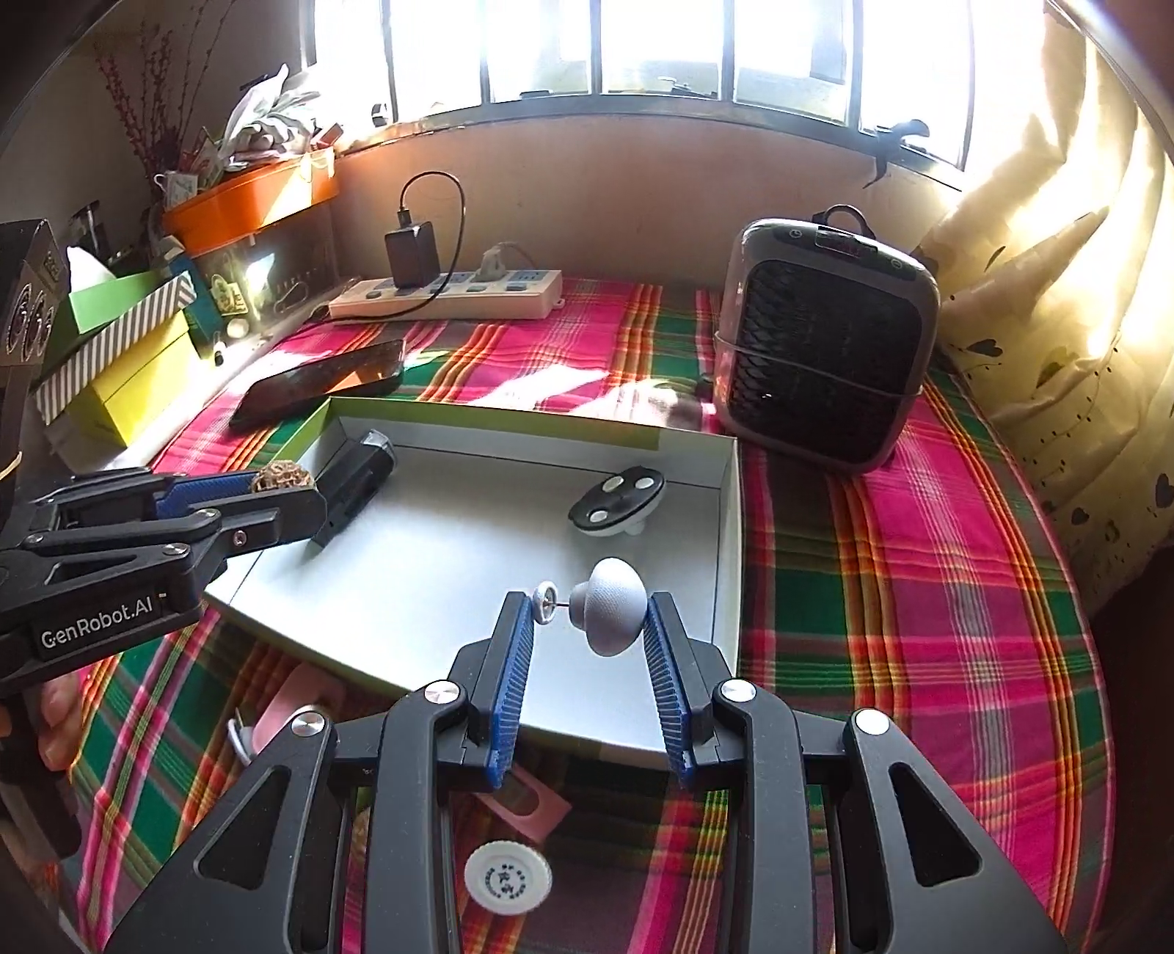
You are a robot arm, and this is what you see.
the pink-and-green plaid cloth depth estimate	7.2 in.
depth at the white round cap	3.8 in.
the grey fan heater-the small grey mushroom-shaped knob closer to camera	The small grey mushroom-shaped knob.
